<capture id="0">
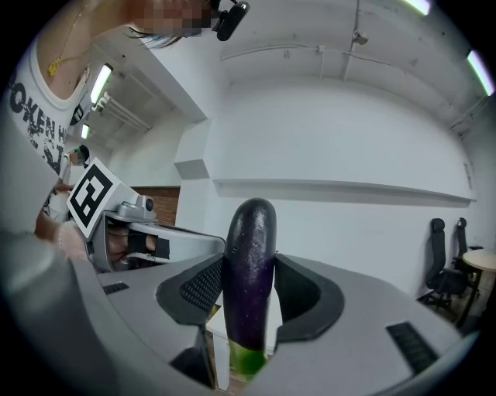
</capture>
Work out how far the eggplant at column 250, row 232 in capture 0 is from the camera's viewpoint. It's roughly 0.098m from the lens.
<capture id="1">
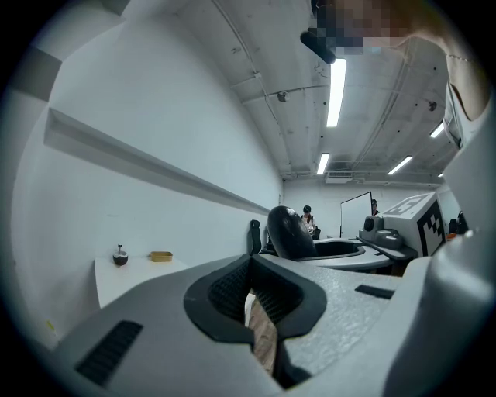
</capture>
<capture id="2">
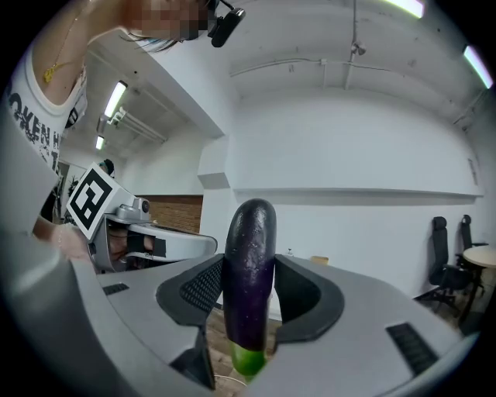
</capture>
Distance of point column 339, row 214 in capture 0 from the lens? Estimated at 0.934m.
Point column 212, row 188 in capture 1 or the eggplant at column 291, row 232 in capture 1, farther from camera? It would be point column 212, row 188 in capture 1.
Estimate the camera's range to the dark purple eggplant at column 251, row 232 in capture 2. I'd say 0.099m.
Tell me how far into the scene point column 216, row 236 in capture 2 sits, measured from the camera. I'd say 1.283m.
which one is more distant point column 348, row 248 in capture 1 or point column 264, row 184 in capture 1 Point column 264, row 184 in capture 1 sits farther back.
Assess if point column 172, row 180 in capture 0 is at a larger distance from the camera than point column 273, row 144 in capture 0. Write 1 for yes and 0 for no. 1
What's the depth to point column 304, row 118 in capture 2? I'd say 1.236m.
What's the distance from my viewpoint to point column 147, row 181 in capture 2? It's roughly 2.369m from the lens.
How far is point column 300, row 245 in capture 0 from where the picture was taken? 0.984m from the camera.
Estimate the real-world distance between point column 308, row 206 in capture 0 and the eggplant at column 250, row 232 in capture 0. Straight line: 1.073m.
